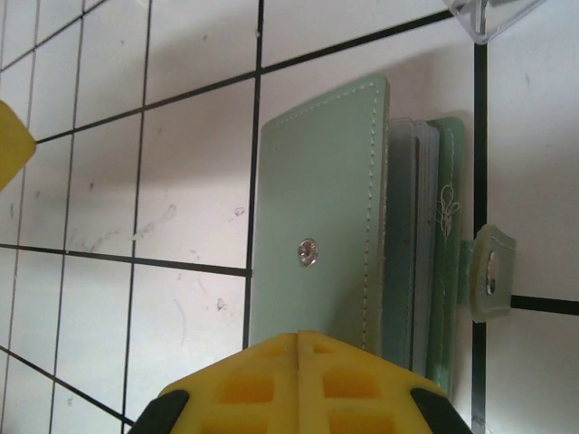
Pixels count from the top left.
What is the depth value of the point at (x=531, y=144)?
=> 11.0 centimeters
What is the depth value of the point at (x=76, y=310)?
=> 27.0 centimeters
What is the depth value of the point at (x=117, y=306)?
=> 23.8 centimeters
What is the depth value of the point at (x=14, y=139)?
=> 8.6 centimeters
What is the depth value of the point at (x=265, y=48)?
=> 17.7 centimeters
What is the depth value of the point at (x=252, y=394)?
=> 7.2 centimeters
